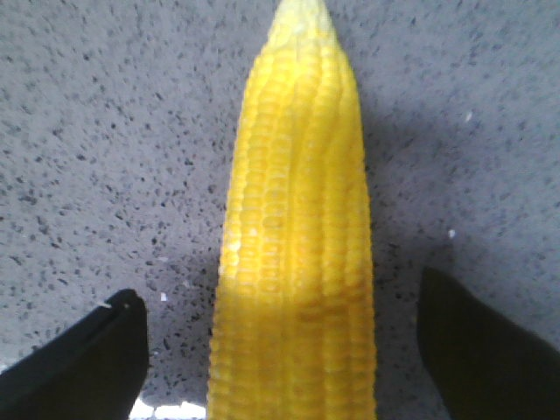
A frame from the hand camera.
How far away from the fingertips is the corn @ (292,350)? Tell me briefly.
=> Measured from the fingertips, the corn @ (292,350) is 0.9 centimetres away.
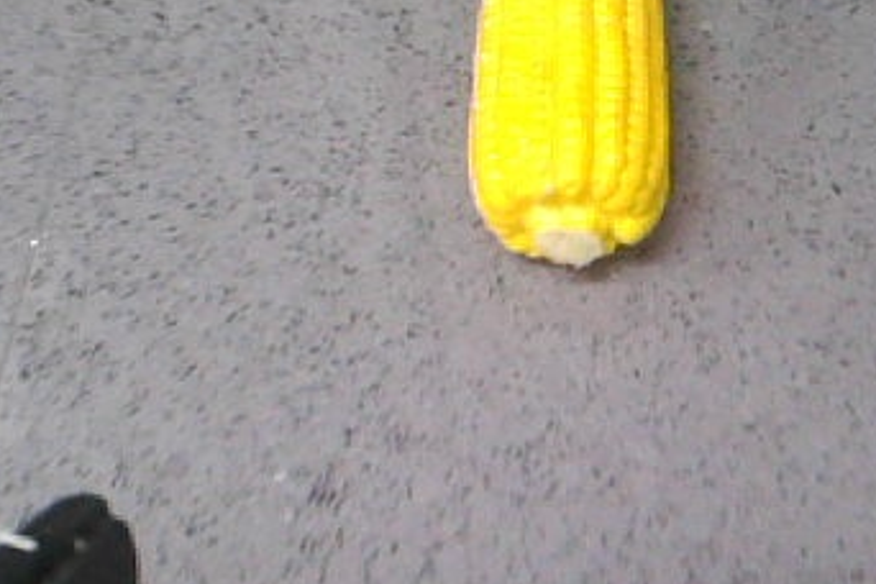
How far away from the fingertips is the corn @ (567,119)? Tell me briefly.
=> Measured from the fingertips, the corn @ (567,119) is 19.8 centimetres away.
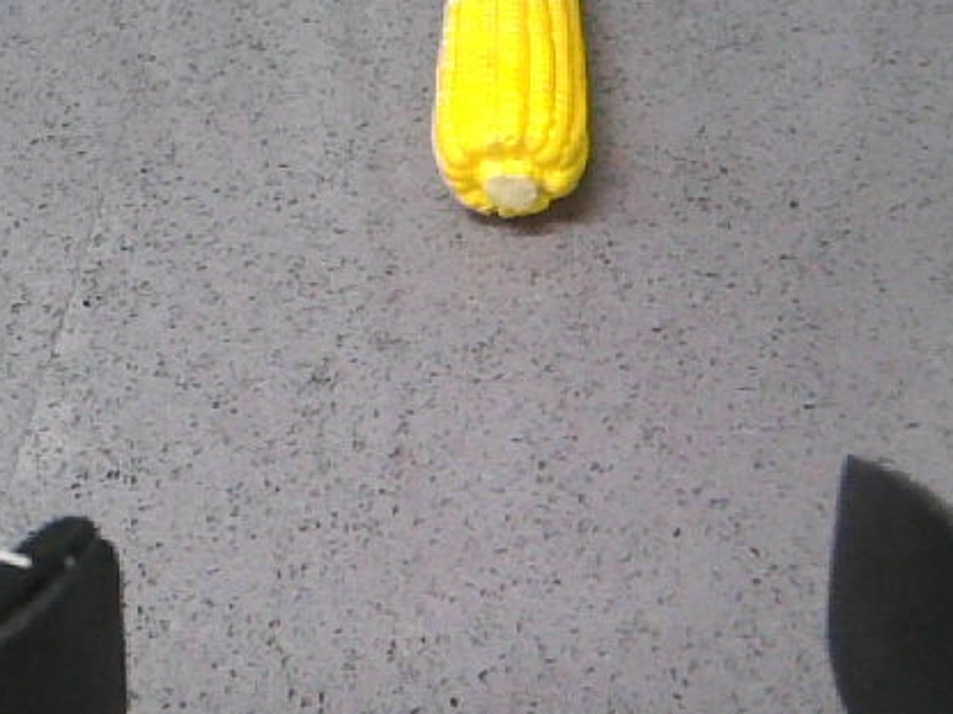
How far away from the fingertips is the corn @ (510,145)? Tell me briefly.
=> Measured from the fingertips, the corn @ (510,145) is 24.4 centimetres away.
